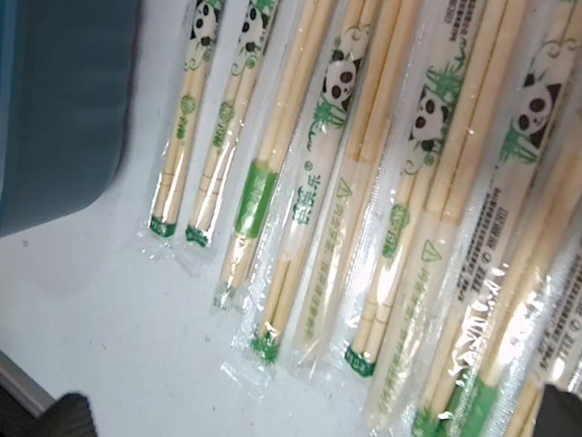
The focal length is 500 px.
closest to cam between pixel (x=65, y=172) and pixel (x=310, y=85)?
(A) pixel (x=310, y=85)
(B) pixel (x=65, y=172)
(A)
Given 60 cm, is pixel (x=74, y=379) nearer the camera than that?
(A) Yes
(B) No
(A)
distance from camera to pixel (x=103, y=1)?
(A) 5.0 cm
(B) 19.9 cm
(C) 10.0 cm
(B)
